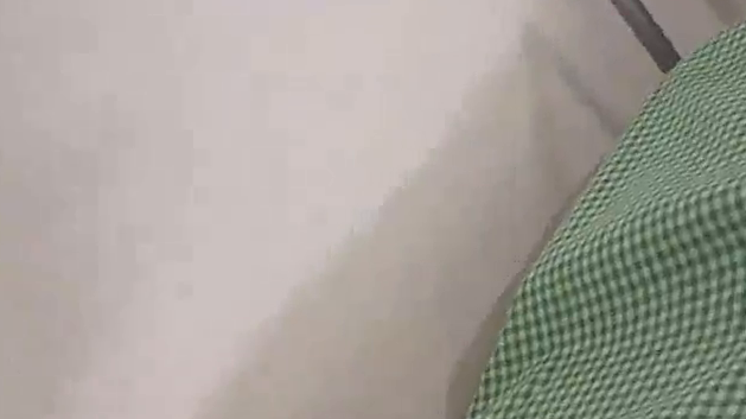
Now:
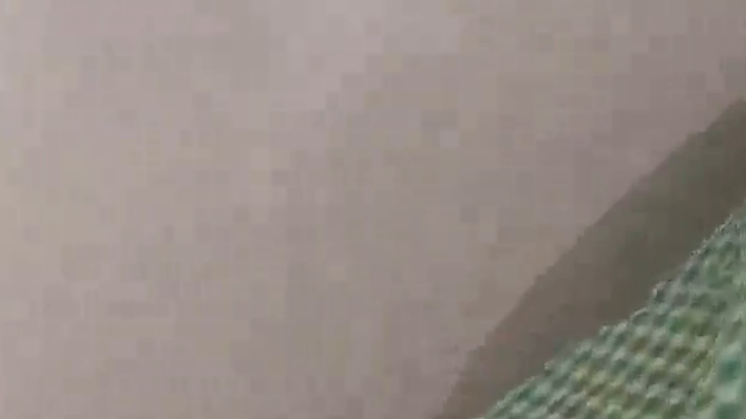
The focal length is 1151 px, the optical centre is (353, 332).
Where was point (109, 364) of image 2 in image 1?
out of view
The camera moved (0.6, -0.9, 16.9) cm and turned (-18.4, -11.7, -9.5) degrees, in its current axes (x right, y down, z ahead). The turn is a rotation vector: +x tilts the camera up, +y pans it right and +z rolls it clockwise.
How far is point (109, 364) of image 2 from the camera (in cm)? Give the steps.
Same point in image 1: out of view, so can't triangulate
Depth by eye ≈ 26.6 cm
